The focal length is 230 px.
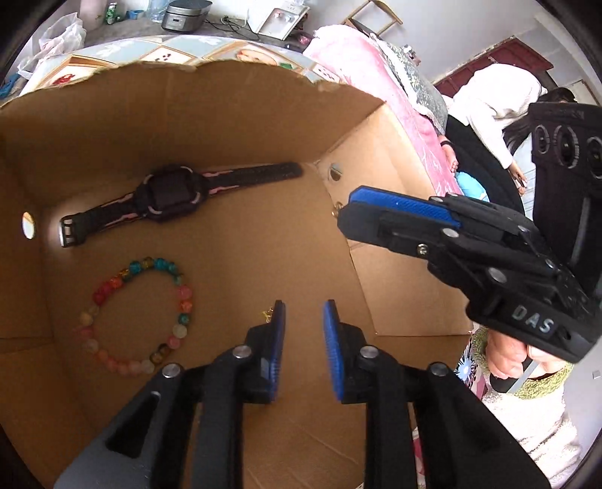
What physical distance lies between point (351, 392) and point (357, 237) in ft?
0.22

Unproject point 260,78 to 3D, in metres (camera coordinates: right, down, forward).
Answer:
(-0.024, -0.104, 0.107)

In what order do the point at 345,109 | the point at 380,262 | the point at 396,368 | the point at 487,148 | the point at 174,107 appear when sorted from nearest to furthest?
the point at 396,368, the point at 174,107, the point at 345,109, the point at 380,262, the point at 487,148

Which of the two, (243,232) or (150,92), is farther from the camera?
(243,232)

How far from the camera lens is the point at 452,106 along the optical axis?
2.064 ft

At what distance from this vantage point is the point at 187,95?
0.10 metres

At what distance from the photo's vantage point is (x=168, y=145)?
0.13 meters

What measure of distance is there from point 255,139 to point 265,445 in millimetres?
223

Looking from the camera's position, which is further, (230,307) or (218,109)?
(230,307)

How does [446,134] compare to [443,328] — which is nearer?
[443,328]

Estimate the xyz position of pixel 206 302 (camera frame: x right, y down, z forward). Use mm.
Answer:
(-70, 36, 157)

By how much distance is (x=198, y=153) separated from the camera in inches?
6.08

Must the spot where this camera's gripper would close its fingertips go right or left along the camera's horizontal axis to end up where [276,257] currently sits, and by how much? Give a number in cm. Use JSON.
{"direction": "left", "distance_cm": 2.1}

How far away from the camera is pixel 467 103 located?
519 millimetres

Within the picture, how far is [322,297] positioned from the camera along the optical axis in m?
0.21

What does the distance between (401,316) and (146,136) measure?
0.855ft

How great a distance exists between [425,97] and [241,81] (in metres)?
0.66

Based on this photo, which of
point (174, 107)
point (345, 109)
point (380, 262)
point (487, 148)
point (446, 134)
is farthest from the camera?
point (446, 134)

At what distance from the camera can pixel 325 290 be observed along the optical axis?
0.22 metres

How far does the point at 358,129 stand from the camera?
0.643ft

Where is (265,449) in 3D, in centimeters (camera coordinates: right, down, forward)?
(-2.2, 12.2, 10.4)

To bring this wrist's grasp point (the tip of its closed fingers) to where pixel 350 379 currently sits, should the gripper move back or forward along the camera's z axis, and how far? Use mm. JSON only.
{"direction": "back", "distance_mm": 62}

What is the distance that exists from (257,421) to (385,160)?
0.24m

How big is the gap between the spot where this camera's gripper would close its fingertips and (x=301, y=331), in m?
0.07

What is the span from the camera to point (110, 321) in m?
0.11

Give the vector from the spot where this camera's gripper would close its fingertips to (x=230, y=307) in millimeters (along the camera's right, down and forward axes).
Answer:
(-54, 6, 35)

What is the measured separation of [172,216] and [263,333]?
0.12 meters
